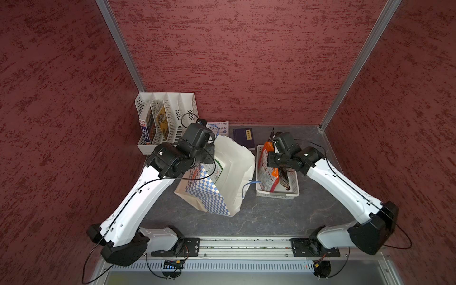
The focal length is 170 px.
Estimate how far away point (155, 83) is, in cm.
101.6
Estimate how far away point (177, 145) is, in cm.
46.4
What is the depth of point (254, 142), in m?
1.12
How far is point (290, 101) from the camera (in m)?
1.11
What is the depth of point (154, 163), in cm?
40.5
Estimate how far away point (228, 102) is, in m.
1.11
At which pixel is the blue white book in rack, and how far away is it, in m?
(146, 134), 0.989 m
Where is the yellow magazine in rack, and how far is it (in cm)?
(161, 117), 100.0 cm
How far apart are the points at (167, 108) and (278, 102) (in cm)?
70.1
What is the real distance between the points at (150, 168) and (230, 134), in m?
0.81
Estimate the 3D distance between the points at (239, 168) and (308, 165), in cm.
44.1
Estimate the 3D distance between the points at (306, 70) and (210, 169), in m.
0.75
